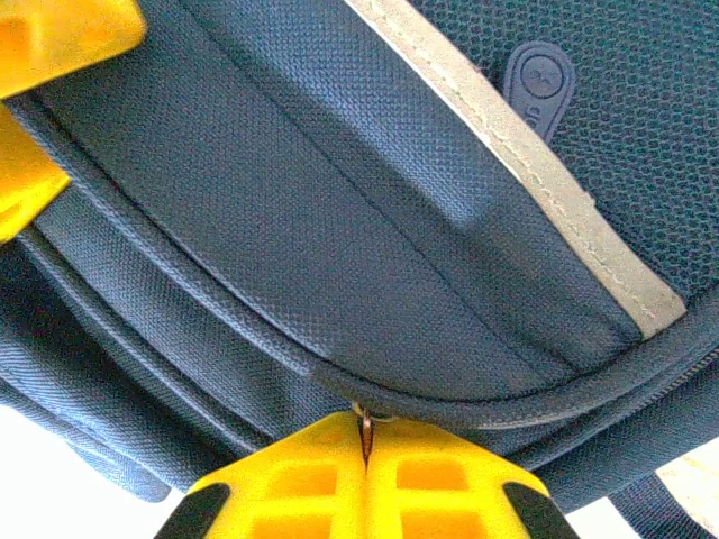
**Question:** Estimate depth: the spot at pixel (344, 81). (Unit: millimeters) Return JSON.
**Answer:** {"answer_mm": 76}

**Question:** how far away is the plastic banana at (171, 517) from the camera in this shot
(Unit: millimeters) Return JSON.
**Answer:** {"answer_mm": null}

